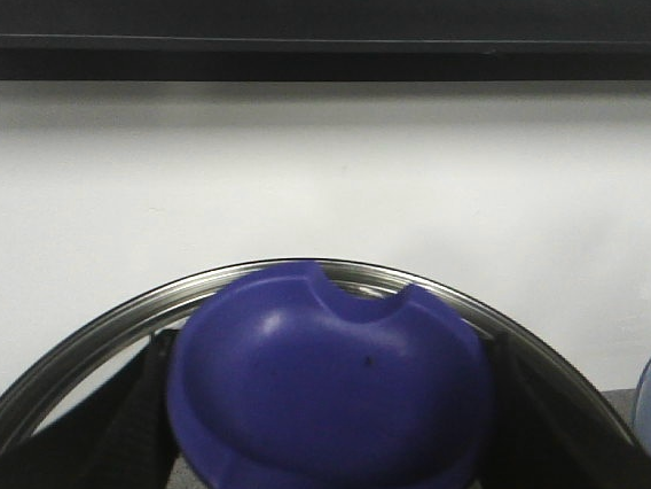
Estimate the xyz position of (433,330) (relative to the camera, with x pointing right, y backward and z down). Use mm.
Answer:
(22, -118, 18)

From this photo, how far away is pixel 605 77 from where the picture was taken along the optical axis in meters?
0.316

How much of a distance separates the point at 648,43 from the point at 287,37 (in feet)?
0.649

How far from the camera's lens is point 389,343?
0.392ft

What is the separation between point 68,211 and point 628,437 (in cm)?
33.5

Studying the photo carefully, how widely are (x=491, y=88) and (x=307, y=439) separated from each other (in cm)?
32.3

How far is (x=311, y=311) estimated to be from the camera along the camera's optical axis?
0.409 feet

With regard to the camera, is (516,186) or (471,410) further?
(516,186)

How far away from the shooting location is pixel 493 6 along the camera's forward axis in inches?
11.64

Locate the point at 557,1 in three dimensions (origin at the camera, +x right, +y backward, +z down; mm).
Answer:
(126, -302, -132)

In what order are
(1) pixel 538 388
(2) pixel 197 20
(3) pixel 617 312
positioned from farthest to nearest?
(3) pixel 617 312
(2) pixel 197 20
(1) pixel 538 388

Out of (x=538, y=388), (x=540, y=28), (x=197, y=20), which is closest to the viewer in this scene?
(x=538, y=388)

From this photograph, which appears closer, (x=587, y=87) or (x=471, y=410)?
(x=471, y=410)

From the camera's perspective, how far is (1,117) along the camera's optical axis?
13.23 inches

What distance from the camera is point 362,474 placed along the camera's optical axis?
0.336 feet

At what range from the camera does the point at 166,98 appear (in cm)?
34.5

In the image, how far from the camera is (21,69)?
10.52 inches

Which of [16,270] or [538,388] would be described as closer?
[538,388]

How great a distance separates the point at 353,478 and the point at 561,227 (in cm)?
38.1

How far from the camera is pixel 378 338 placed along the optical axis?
120 mm

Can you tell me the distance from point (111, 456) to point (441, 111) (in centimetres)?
34.0

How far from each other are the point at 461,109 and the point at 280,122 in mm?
123

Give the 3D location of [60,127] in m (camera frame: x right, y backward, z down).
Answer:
(-0.161, -0.344, -0.071)
